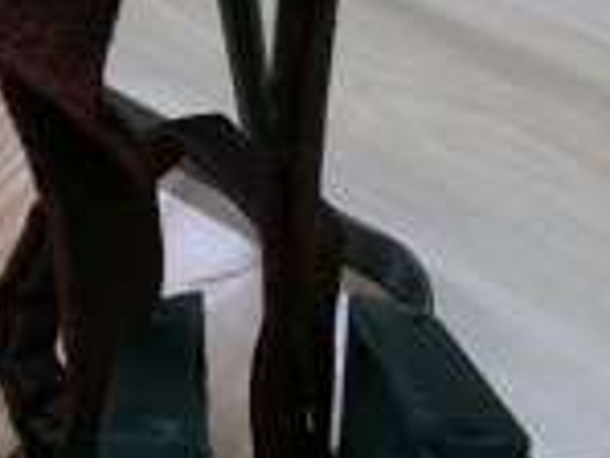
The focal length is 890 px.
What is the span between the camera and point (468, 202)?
0.24 metres

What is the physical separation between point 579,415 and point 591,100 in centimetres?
9.1

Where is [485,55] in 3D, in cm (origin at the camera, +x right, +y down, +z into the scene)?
(5.0, -4.8, 26.5)

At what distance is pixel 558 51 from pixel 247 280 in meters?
0.11

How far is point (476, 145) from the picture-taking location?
0.25 meters

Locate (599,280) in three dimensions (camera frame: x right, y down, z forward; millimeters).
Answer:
(72, 13, 229)

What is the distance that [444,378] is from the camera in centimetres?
8.7

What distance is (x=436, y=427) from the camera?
0.254 ft

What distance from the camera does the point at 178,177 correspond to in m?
0.24

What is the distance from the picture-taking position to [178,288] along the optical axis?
223 millimetres

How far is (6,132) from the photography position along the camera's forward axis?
0.796ft

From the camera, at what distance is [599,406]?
0.696 ft

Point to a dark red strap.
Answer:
[296, 132]
